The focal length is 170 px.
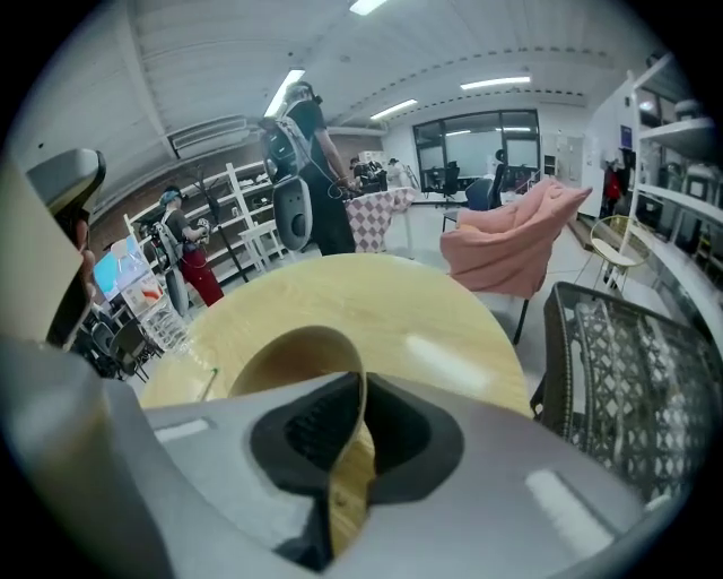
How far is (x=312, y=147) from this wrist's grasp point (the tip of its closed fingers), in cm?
125.9

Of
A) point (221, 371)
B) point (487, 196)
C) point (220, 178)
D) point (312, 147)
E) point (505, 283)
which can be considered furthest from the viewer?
point (220, 178)

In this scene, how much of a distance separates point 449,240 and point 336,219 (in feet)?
2.544

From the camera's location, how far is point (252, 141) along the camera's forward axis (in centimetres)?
232.8

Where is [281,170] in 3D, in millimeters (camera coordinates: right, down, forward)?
(-554, -800, 987)

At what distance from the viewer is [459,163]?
3.288 m

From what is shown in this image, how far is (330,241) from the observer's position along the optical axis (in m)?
1.222

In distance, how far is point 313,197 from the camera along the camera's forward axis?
1.036 metres

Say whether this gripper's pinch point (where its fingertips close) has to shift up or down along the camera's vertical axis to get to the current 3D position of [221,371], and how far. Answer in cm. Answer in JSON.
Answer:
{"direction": "down", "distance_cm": 10.6}

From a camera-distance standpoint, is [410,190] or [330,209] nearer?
[330,209]

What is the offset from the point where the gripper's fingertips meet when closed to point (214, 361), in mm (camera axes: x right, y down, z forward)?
(-285, 99, 150)

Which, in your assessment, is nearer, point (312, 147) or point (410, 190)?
point (312, 147)

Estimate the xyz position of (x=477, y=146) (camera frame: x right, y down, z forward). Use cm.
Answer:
(266.4, -317.8, 278.3)

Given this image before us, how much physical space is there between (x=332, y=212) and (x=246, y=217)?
224.3 cm

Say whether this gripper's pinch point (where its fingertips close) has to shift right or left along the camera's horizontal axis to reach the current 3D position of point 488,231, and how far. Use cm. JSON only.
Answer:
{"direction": "right", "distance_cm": 83.5}

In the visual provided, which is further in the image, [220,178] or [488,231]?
[220,178]

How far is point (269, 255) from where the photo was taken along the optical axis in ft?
9.567

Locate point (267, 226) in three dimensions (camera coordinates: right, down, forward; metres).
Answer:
(-1.381, -0.852, 2.229)

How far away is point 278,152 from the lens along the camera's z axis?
88.7 centimetres

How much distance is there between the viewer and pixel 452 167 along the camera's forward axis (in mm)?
3325

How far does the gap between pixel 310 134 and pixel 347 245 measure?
82.2 centimetres

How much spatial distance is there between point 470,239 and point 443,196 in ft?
13.839

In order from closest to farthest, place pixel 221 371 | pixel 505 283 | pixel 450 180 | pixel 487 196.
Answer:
1. pixel 221 371
2. pixel 505 283
3. pixel 487 196
4. pixel 450 180

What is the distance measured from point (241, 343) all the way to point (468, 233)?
0.893m

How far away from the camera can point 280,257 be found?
2875mm

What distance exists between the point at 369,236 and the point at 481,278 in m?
0.931

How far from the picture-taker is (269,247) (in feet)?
9.459
